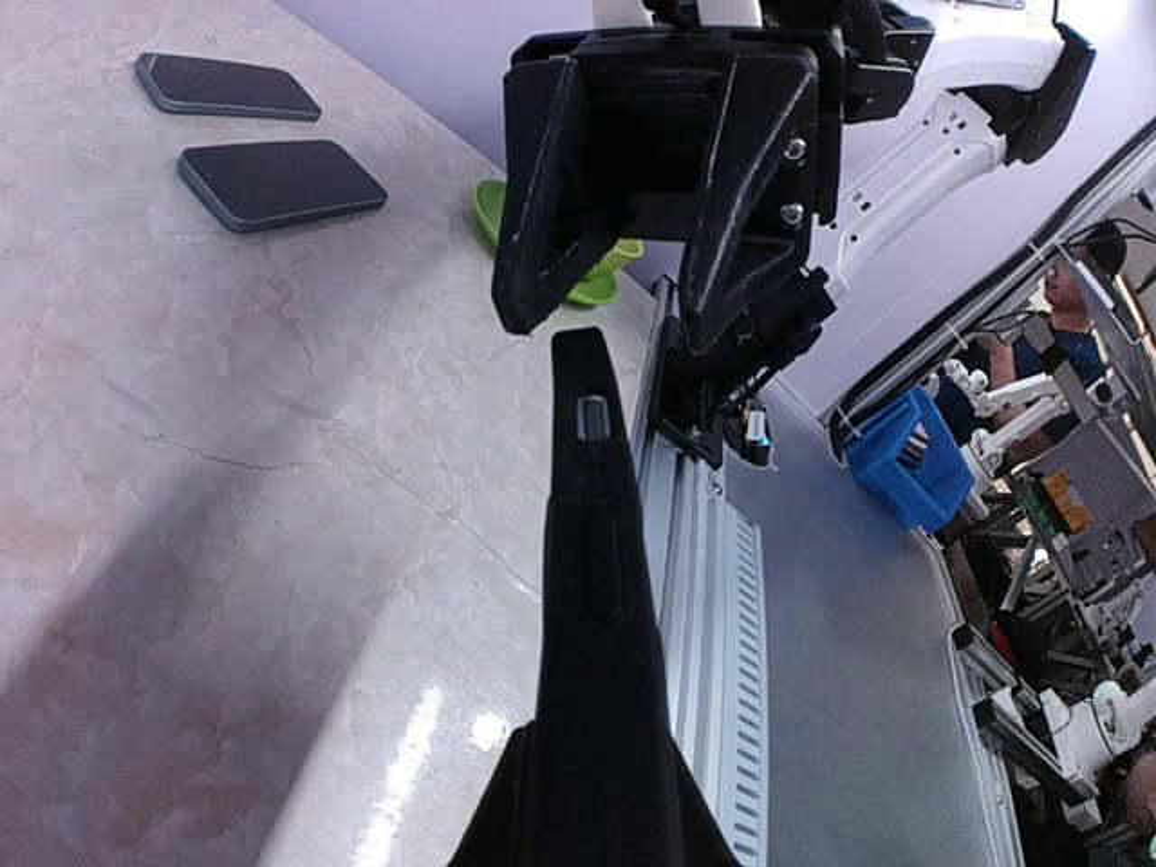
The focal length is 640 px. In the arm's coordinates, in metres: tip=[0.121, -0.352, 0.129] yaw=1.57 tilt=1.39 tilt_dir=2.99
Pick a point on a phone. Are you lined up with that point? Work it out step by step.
Phone: at (284, 185)
Going straight down, the gripper lands at: (335, 851)
Error right in the picture: about -0.139 m
Error up in the picture: about 0.311 m
Picture right, in the arm's axes = (cos(yaw), sin(yaw)) = (cos(1.57), sin(1.57)) = (0.001, 1.000)
Picture up, in the arm's axes = (-sin(yaw), cos(yaw)) = (-1.000, 0.001)
Move = error right * picture right + error up * picture up = -0.139 * (0.001, 1.000) + 0.311 * (-1.000, 0.001) = (-0.311, -0.139) m
Goal = tip + move = (0.121, -0.352) + (-0.311, -0.139) = (-0.190, -0.491) m
Length of the move = sqrt((-0.311)^2 + (-0.139)^2) = 0.341 m
Lined up (within 0.02 m)? 0.341 >= 0.02, so no
